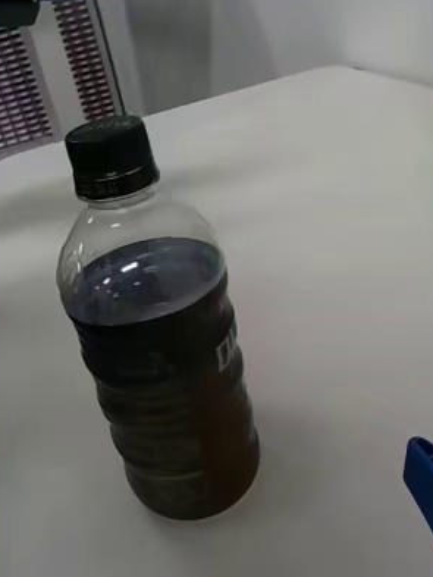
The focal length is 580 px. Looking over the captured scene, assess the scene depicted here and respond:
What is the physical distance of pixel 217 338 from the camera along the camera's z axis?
231 mm

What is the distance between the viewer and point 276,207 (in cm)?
56.1

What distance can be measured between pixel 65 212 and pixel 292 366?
1.278 feet

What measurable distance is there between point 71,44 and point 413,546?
10.588 ft

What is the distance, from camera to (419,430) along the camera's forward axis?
300 mm

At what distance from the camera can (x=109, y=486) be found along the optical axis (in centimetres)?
30.0

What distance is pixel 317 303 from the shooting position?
41.4 cm

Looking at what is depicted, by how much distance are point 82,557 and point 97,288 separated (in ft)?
0.46

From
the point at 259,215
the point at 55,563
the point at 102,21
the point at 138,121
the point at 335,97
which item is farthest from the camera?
the point at 102,21

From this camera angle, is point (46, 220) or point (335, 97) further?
point (335, 97)

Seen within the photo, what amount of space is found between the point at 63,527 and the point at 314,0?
3.283ft

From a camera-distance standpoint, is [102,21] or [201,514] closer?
[201,514]

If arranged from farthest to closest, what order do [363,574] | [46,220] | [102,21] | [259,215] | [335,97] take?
[102,21] → [335,97] → [46,220] → [259,215] → [363,574]

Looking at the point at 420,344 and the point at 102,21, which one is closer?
the point at 420,344

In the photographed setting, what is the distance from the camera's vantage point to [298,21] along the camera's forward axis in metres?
1.10

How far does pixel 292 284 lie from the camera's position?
0.44 meters

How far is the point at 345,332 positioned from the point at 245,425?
0.449ft

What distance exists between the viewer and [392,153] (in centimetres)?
62.6

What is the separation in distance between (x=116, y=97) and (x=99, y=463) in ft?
10.38

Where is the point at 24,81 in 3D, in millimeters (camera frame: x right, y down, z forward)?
(-1048, -1128, 3104)

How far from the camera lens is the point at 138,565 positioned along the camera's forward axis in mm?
257

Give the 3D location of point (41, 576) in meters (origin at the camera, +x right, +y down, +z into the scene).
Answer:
(-0.081, 0.134, 0.260)

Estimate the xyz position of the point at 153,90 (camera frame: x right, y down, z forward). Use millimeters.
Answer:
(-266, -832, 2426)
